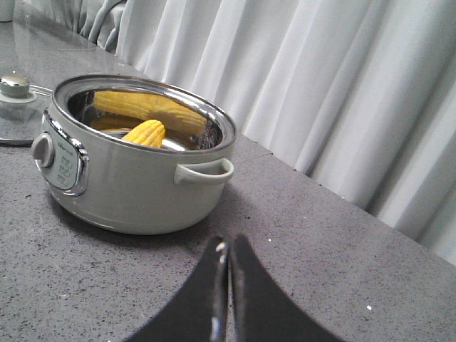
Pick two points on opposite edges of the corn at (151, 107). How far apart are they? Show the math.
Physical span: about 16.2 cm
Edge pixels: (95, 91), (205, 124)
Span in pixels = sqrt((205 - 95)^2 + (124 - 91)^2) = 115 px
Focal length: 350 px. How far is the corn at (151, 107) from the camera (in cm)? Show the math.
Depth = focal length * physical span / span in pixels = 350 * 16.2 / 115 = 49.3 cm
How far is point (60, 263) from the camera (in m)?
0.367
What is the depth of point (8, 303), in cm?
31.3
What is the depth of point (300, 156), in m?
0.747
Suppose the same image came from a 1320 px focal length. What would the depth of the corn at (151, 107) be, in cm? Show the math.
Depth = focal length * physical span / span in pixels = 1320 * 16.2 / 115 = 185.9 cm
